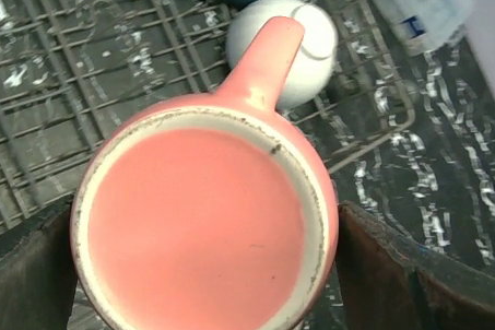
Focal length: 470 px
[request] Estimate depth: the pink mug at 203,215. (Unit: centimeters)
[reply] I'd estimate 10.5 centimeters.
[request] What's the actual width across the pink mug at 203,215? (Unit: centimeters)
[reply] Close to 6.1 centimeters.
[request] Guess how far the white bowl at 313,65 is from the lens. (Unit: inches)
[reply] Close to 17.7 inches.
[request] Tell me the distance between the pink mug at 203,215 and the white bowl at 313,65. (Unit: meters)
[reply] It's about 0.370 meters.
